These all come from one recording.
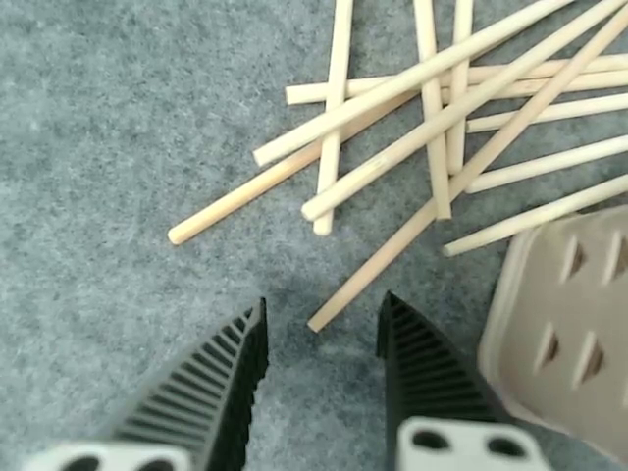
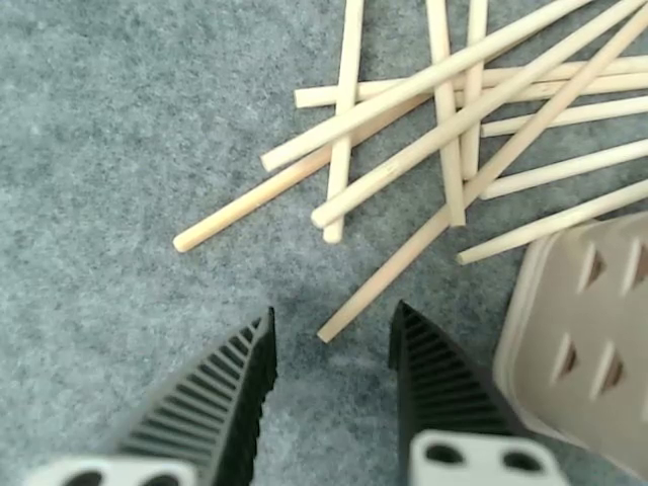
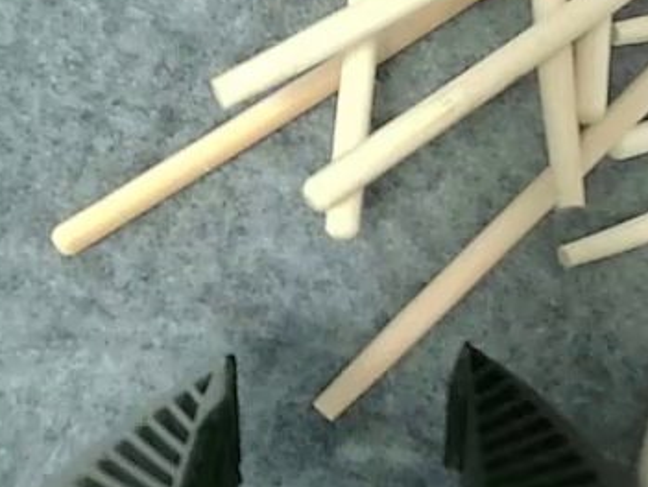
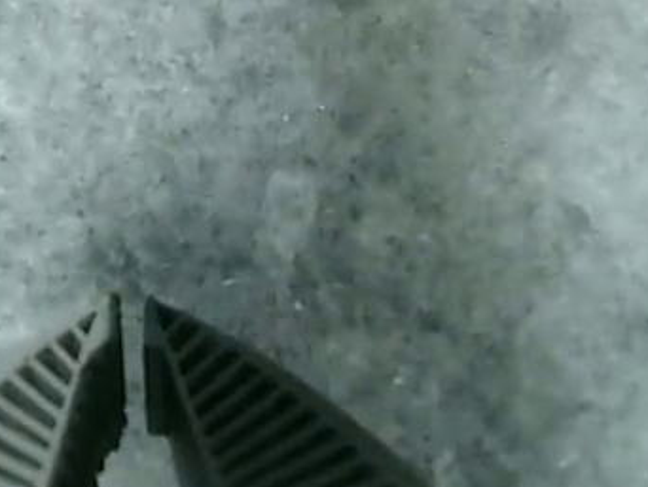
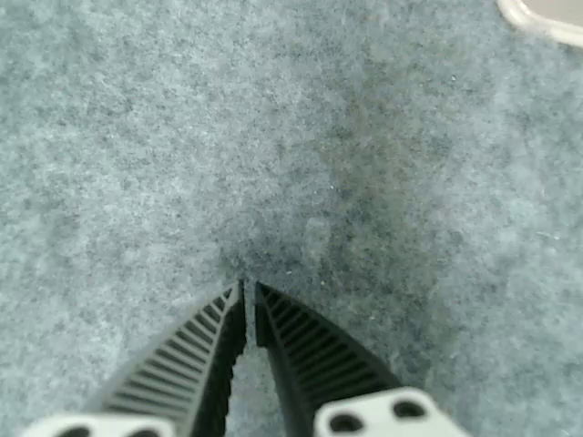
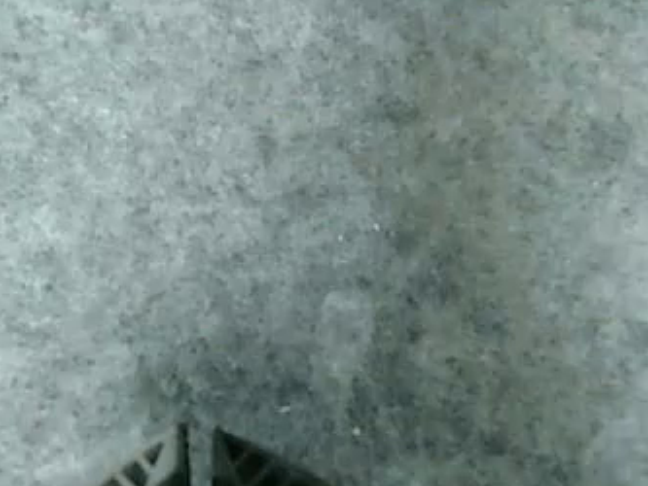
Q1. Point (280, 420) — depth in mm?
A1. It's 156 mm away.

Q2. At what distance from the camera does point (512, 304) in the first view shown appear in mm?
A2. It's 118 mm away.

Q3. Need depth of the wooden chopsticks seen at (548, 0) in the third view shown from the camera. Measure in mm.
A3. 114 mm.

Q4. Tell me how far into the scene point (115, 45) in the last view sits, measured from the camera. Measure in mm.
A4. I'd estimate 161 mm.

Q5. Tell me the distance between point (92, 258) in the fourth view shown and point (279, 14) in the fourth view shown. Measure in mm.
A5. That's roughly 58 mm.

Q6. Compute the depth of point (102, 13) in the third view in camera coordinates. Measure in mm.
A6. I'd estimate 120 mm.

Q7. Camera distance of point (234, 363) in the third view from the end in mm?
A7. 111 mm.

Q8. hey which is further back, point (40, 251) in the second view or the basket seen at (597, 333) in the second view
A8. Point (40, 251) in the second view is the farther one.

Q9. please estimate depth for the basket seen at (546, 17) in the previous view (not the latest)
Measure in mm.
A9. It's 159 mm away.

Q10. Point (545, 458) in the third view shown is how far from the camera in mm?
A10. 91 mm, roughly.

